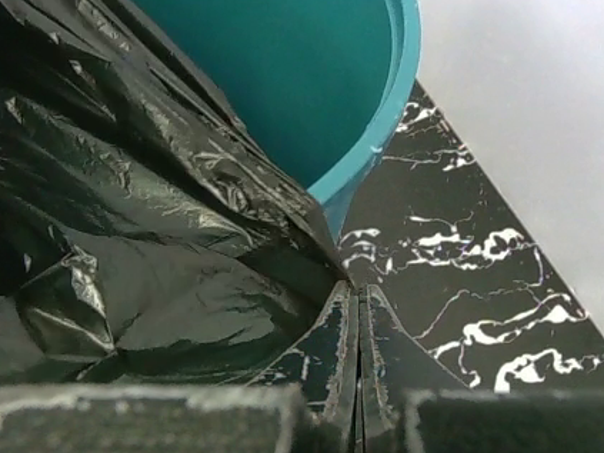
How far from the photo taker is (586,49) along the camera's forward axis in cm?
36.2

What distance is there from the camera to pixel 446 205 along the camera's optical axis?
49.1 centimetres

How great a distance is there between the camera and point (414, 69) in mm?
172

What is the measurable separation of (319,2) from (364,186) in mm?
252

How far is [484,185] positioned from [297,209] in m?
0.406

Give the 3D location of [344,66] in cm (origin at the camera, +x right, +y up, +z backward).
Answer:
(2.0, 7.4, -25.9)

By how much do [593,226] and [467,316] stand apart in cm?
11.9

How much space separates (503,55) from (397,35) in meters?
0.293

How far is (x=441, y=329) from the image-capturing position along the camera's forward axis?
10.8cm

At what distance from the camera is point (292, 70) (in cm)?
30.2

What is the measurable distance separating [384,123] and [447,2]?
391mm

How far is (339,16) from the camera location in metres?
0.250

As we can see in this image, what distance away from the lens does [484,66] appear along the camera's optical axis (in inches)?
18.48

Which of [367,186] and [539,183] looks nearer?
[539,183]

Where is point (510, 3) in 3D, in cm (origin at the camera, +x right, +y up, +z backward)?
(16.1, 17.3, -41.7)

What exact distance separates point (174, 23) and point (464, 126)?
305 millimetres

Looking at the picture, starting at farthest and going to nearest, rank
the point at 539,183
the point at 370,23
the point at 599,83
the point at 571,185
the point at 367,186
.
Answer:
1. the point at 367,186
2. the point at 539,183
3. the point at 571,185
4. the point at 599,83
5. the point at 370,23

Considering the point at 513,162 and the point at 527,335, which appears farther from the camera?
the point at 513,162

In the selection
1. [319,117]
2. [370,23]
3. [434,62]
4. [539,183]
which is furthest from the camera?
[434,62]

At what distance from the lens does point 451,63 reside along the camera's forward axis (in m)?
0.514

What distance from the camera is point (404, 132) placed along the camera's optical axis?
0.536m

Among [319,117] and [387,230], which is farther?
[387,230]

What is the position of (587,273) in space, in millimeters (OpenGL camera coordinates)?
(230, -38, -427)
